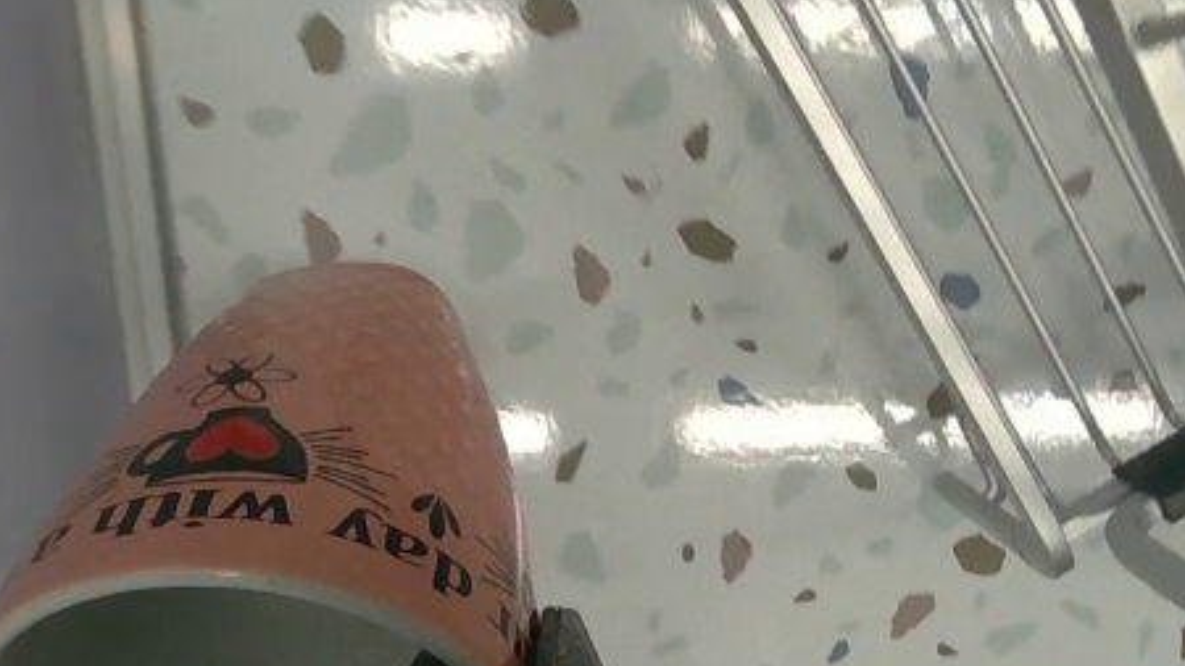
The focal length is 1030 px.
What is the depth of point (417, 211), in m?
0.355
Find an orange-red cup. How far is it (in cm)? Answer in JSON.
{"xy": [290, 522], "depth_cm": 11.0}
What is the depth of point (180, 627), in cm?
15.9
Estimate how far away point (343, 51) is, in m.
0.340
